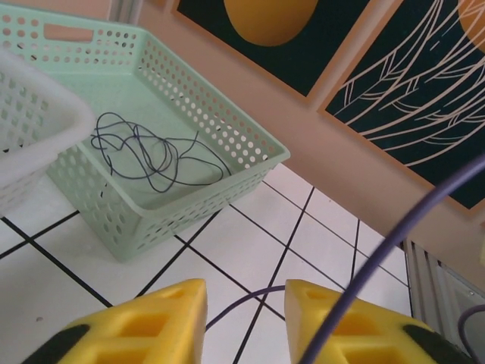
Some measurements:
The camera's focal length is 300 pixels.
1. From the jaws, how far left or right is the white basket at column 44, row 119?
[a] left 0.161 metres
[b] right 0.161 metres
a
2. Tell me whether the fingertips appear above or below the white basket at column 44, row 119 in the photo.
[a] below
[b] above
a
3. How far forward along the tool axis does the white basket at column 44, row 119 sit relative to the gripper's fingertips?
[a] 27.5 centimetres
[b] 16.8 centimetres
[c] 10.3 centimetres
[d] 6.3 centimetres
b
